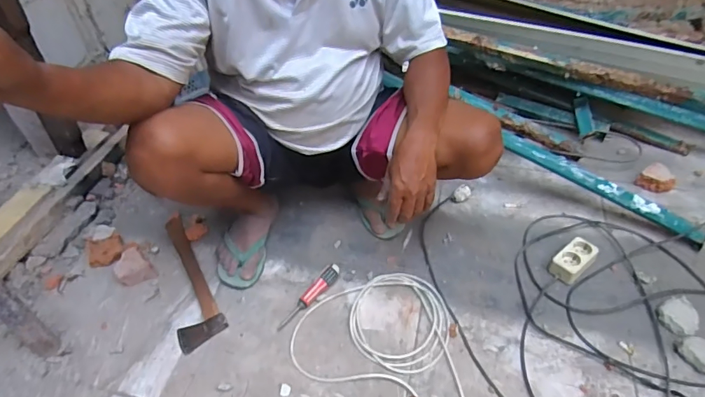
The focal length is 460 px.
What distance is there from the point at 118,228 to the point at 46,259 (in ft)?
0.53

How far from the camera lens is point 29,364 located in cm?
89.7

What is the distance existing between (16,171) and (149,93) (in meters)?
0.92

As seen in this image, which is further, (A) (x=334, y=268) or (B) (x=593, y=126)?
(B) (x=593, y=126)

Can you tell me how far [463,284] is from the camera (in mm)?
1008

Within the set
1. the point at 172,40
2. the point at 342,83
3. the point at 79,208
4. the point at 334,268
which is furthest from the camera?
the point at 79,208

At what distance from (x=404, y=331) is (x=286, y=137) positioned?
1.480 feet

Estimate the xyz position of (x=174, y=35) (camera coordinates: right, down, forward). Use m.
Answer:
(-0.286, -0.261, 0.744)

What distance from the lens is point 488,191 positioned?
3.948 ft

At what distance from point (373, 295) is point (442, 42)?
53.1 cm

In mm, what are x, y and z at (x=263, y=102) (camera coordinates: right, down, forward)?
(-168, -182, 881)

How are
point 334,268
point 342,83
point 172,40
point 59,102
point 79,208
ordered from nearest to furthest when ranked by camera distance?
point 59,102, point 172,40, point 342,83, point 334,268, point 79,208

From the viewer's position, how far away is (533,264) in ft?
3.37

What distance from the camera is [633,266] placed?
1013 mm

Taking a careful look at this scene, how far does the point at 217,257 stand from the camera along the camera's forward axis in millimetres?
1055

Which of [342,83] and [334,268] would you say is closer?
[342,83]

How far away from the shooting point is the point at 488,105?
1.23 metres

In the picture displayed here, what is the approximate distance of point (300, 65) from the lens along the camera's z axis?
86.5cm

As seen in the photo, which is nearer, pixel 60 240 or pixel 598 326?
pixel 598 326

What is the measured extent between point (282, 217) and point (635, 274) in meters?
0.81

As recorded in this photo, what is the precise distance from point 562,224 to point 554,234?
0.139 feet

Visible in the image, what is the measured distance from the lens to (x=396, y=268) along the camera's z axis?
1030 millimetres

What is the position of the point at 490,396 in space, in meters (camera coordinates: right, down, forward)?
(0.248, 0.354, 0.833)
